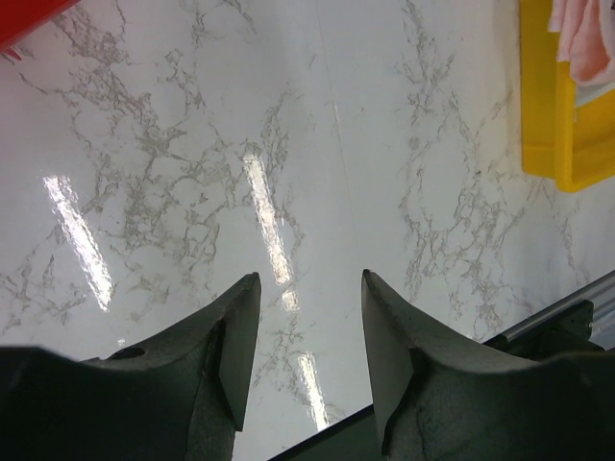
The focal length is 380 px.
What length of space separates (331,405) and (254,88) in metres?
0.330

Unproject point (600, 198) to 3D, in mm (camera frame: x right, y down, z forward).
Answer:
(405, -47, 525)

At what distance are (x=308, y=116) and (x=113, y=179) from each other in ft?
0.526

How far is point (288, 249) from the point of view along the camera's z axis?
342 mm

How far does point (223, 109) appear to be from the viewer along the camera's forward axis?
0.290 m

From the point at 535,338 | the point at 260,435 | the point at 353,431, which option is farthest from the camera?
the point at 535,338

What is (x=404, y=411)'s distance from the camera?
3.11 inches

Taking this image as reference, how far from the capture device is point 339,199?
0.351 meters

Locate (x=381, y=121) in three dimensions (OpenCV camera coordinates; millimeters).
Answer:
(64, -103, 350)

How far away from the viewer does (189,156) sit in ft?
0.944

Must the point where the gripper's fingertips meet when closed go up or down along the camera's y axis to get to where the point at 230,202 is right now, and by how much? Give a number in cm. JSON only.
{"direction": "up", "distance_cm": 4.3}

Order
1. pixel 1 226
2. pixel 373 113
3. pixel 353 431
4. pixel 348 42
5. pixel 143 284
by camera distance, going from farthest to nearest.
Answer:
1. pixel 353 431
2. pixel 373 113
3. pixel 348 42
4. pixel 143 284
5. pixel 1 226

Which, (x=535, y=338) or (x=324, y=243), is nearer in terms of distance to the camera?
(x=324, y=243)

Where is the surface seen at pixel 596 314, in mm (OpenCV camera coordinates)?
(450, 131, 591)

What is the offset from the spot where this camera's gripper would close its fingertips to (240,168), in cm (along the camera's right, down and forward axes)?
(-5.7, -7.0, 15.7)

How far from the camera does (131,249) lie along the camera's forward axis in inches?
11.29

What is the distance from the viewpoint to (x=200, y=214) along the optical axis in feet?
0.991

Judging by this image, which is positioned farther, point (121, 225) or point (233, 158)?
point (233, 158)

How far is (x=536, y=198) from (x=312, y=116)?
321 millimetres

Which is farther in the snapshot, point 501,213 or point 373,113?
point 501,213

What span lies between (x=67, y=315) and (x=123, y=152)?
129 mm

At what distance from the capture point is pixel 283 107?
30.9cm

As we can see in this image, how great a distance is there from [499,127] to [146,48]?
356 mm

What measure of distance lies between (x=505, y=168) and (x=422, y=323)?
15.96 inches

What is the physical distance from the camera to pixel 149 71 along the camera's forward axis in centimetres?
26.3

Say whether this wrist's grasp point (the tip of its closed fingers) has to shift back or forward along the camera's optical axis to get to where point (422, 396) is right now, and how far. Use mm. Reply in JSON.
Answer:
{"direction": "back", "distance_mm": 83}

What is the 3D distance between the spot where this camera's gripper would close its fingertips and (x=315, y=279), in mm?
214
